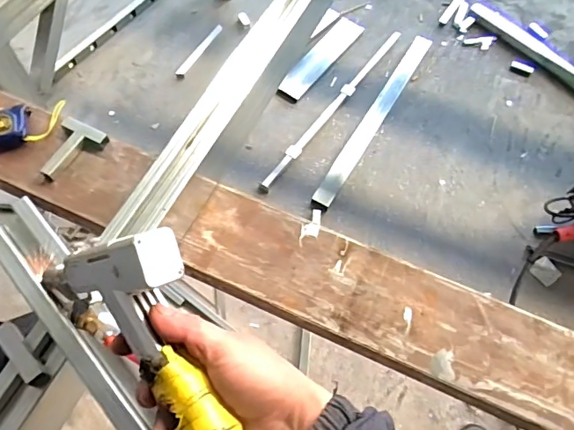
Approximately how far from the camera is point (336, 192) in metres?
1.542

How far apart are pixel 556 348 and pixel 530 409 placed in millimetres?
99

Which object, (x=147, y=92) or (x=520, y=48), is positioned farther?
(x=520, y=48)

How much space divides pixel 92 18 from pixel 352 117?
3.442 feet

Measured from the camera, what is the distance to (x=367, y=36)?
73.94 inches

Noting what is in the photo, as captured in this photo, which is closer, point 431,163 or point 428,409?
point 428,409

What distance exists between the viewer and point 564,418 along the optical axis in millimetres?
638

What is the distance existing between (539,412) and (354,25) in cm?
161.4

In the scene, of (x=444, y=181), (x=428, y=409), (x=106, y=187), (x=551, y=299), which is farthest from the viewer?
(x=444, y=181)

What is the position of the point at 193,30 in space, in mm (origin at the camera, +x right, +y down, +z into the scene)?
(-356, -700, 1861)

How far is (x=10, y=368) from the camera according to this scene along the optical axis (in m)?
0.552

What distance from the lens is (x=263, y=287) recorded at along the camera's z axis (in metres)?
0.712

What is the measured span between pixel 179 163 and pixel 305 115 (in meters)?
1.045

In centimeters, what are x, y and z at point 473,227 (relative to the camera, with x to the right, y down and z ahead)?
(58.4, 4.0, 154.0)

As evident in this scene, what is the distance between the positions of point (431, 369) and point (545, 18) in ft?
6.204

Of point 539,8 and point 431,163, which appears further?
point 539,8

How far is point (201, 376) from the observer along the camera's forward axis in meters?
0.353

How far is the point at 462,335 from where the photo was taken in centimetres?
69.1

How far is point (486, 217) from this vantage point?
1.560 metres

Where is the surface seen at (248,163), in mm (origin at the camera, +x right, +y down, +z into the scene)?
(-124, -167, 1593)

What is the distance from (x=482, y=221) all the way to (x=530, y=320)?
894 mm

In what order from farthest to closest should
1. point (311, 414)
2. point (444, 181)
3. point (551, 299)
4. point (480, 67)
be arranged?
point (480, 67), point (444, 181), point (551, 299), point (311, 414)

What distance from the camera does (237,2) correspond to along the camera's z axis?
1.945m
